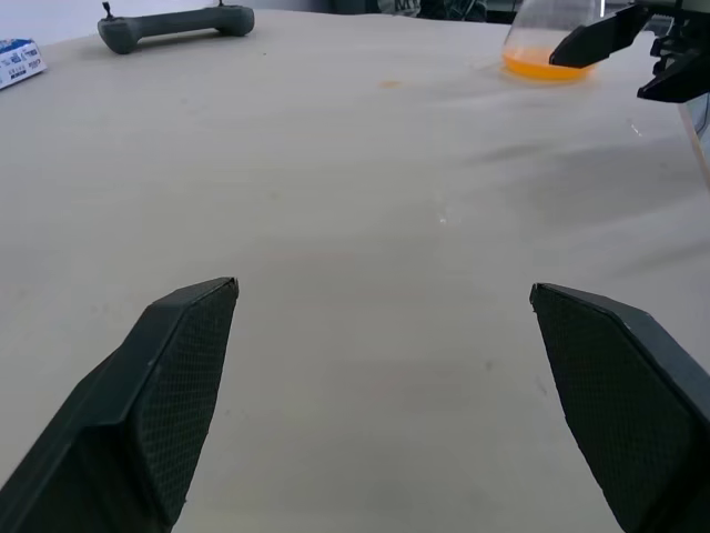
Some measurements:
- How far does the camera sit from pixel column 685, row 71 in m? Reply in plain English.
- Looks like 0.264 m.
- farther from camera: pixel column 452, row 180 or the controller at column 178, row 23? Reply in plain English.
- I'd go with the controller at column 178, row 23.
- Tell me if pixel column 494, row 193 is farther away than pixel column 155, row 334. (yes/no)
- yes
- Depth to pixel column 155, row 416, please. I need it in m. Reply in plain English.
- Close to 0.062 m.
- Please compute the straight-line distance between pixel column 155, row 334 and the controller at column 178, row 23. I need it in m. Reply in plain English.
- 0.657 m or so.
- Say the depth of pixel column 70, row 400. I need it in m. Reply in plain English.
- 0.060 m, roughly.
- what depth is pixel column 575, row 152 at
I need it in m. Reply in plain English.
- That's 0.324 m.
